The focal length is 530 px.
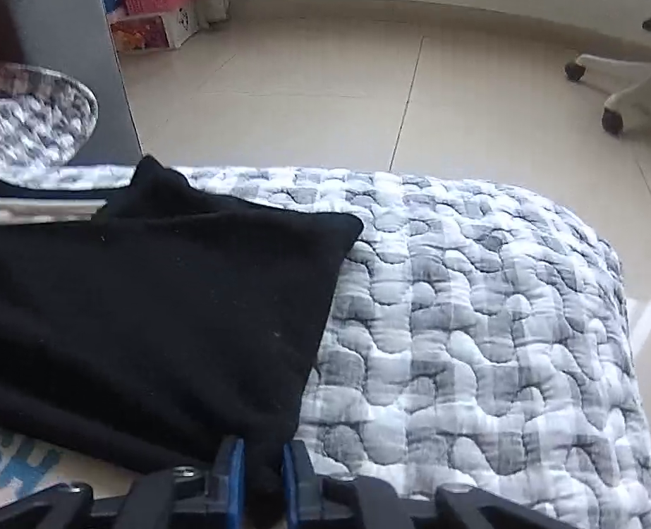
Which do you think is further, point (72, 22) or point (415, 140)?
point (415, 140)

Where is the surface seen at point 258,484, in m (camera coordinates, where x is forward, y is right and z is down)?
(0.144, -0.019, 0.065)

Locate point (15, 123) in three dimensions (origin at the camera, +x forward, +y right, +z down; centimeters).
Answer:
(51.0, -34.6, -17.2)

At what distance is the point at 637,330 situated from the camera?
2.426 feet

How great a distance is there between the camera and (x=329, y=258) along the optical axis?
229 mm

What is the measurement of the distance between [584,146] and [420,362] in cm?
117.6

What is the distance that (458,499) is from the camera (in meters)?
0.084

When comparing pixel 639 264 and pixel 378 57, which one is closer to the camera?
pixel 639 264

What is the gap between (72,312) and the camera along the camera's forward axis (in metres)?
0.208

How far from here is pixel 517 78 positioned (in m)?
1.443

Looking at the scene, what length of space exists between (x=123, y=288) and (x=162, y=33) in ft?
5.780

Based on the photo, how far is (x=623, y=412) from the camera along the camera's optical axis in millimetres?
198

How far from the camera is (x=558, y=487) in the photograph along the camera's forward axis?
163 mm

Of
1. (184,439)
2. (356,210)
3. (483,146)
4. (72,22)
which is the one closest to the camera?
(184,439)

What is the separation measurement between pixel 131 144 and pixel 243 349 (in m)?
0.681

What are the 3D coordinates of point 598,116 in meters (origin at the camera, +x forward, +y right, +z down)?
(1.284, 0.765, -0.426)

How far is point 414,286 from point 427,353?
0.121 ft

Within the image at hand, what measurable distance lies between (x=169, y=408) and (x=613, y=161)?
1244mm

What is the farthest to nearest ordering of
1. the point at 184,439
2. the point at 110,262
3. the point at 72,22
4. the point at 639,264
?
the point at 639,264 → the point at 72,22 → the point at 110,262 → the point at 184,439

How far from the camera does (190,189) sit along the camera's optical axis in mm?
263

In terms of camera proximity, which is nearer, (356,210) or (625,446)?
(625,446)

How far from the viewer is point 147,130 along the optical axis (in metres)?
1.283

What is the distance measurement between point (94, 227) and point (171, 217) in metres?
0.042
